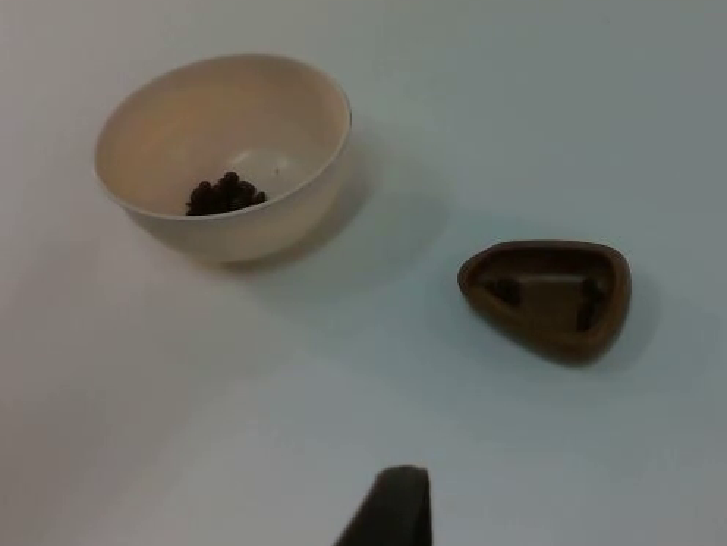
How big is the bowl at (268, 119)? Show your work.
Physical size ≈ 14.1 cm
Opposite edges: (96, 158), (342, 158)
Apparent size = 342 − 96 = 246 px
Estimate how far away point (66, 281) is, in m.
0.542
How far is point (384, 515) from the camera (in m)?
0.101
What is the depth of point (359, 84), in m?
0.650
